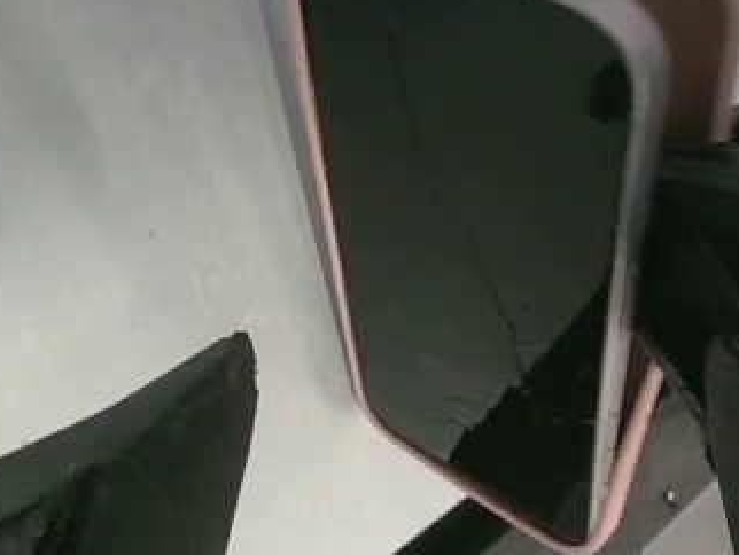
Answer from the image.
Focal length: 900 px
the phone at (469,198) depth value:
16 cm
the surface at (184,505) vs the surface at (487,377) closest:
the surface at (184,505)
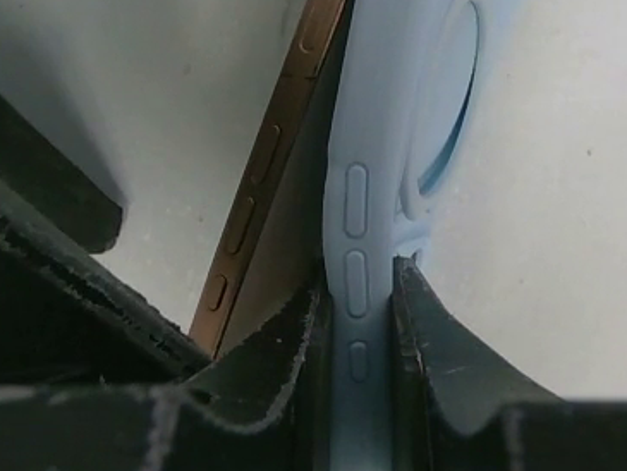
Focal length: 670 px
the surface at (224,380) depth value:
8 cm
the surface at (335,226) vs the surface at (172,112) closest:
the surface at (335,226)
